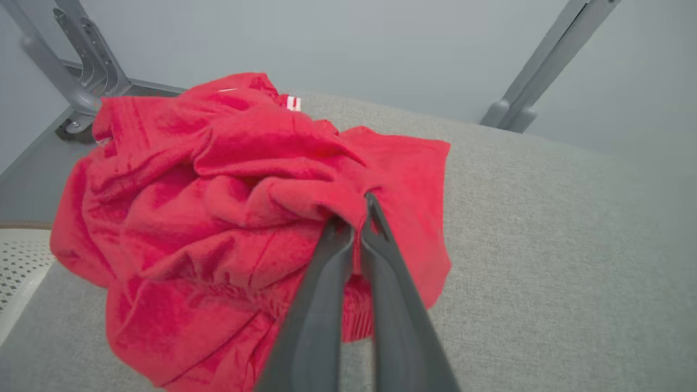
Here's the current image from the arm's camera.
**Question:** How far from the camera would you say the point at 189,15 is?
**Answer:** 54.1 centimeters

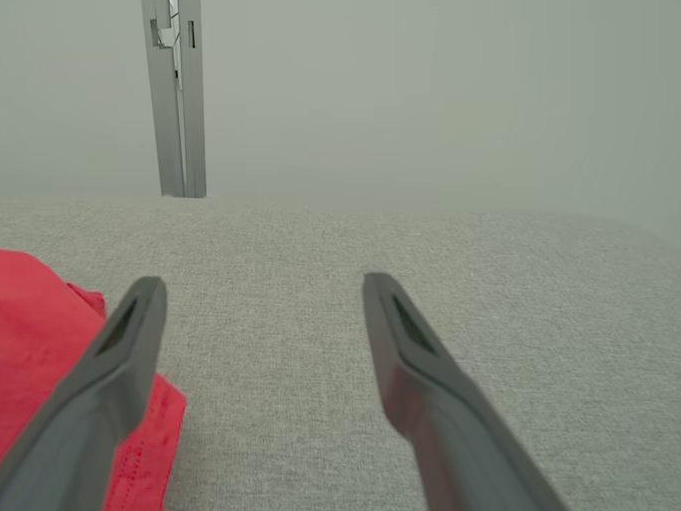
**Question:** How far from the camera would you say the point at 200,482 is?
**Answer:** 20.8 centimeters

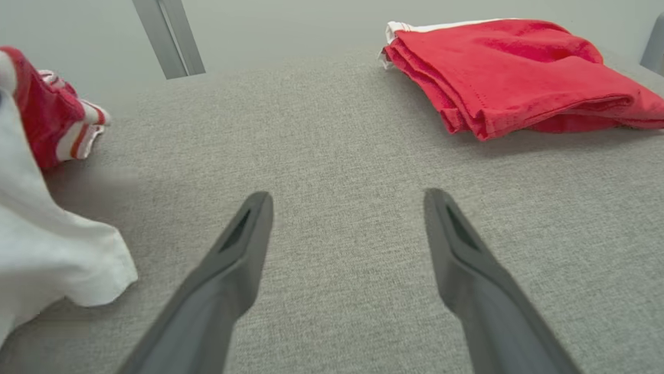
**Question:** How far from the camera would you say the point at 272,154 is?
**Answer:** 26.1 centimeters

